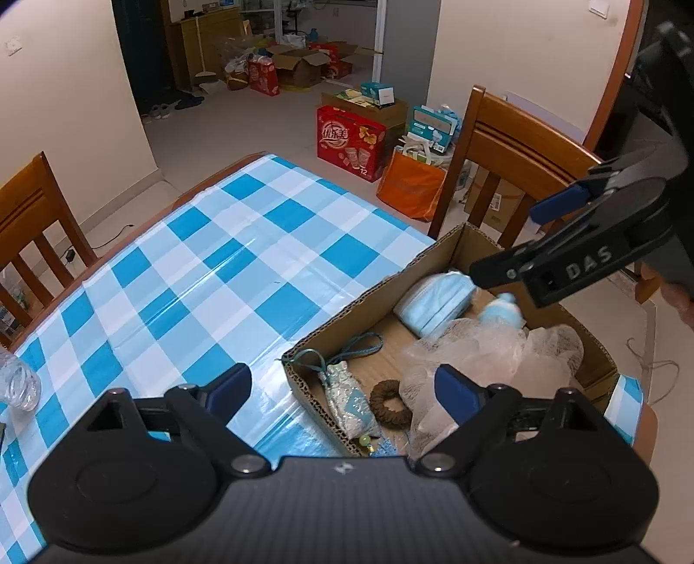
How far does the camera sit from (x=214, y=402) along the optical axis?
9.8 cm

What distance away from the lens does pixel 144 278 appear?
371 millimetres

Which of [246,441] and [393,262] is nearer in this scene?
[246,441]

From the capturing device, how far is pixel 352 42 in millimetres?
3127

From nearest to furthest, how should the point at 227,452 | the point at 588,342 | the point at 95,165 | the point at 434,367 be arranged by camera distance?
the point at 227,452 → the point at 434,367 → the point at 588,342 → the point at 95,165

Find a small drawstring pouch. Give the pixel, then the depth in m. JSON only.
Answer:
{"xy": [349, 401], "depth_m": 0.247}

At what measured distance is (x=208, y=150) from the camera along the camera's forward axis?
6.187 feet

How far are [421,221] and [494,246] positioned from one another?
1.240 meters

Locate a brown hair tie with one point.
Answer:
(391, 402)

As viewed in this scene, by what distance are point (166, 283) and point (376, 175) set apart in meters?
1.488

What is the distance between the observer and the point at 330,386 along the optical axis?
0.260 metres

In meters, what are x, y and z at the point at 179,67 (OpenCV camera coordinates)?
(-1.744, -2.353, 2.486)

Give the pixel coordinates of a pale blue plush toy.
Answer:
[503, 310]

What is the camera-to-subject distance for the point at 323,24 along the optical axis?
3.138m

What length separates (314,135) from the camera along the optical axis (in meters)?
1.978

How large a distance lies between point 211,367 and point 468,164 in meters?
1.606

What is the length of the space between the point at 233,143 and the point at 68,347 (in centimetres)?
197.5

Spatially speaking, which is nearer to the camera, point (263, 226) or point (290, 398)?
point (290, 398)

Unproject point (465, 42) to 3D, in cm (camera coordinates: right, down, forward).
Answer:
(56.9, -116.4, 111.2)

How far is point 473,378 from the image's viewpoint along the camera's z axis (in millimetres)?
201
